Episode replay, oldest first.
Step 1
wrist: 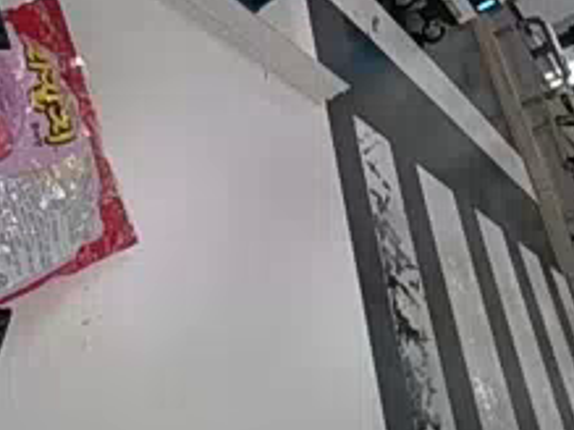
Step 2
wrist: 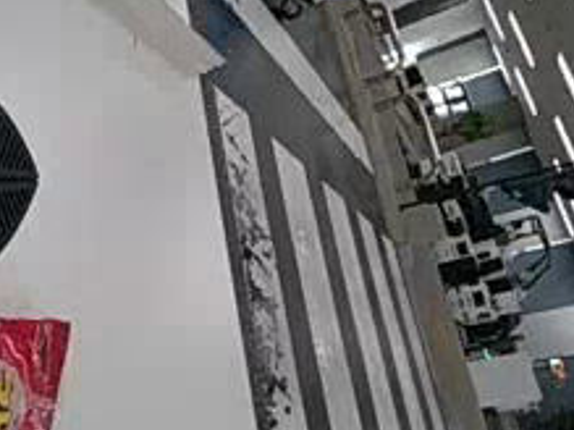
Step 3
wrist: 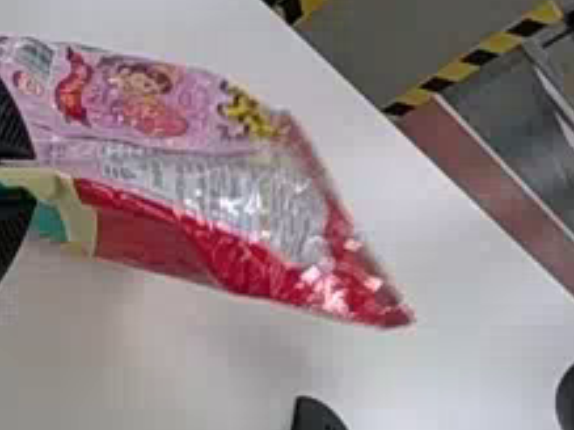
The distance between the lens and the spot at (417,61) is 2.31 meters.
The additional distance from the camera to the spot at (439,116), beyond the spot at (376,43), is 1.07 meters.
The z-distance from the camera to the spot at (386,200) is 0.59 meters.
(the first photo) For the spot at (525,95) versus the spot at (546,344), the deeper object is the spot at (525,95).
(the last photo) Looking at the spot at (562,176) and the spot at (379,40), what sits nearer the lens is the spot at (379,40).
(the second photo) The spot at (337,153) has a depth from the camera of 5.20 meters.
